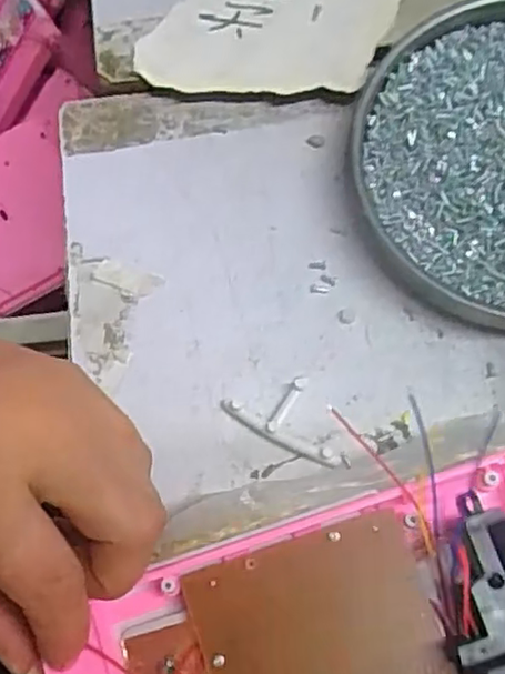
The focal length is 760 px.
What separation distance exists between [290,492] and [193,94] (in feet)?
0.598

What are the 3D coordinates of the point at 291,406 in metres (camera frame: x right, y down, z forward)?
(0.015, 0.029, 0.294)

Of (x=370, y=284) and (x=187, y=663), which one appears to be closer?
(x=187, y=663)

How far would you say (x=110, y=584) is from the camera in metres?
0.215

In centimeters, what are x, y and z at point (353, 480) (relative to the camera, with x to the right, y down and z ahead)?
(3.3, 4.9, 24.8)

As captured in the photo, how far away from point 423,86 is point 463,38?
27mm

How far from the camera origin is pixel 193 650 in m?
0.231

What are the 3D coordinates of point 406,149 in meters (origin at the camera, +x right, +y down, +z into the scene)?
(0.061, -0.072, 0.323)

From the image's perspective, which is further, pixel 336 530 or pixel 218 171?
pixel 218 171

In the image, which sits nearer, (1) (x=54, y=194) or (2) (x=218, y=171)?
(2) (x=218, y=171)

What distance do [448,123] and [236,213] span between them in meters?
0.092

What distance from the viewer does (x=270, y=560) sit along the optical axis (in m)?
0.238

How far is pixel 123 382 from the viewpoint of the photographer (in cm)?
30.2

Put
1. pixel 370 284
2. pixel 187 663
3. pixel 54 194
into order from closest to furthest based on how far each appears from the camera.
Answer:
pixel 187 663 → pixel 370 284 → pixel 54 194

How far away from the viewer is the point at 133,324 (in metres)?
0.311

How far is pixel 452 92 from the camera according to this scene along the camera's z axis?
0.329 metres

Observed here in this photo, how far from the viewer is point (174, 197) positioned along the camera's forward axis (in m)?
0.332

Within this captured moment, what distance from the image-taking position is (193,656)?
0.231 m

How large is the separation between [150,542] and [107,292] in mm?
135

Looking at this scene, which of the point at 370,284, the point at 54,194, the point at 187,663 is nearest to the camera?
the point at 187,663

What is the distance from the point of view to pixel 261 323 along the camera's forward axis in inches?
12.21

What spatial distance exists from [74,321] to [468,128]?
17.8 cm

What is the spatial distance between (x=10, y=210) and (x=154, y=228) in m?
0.372
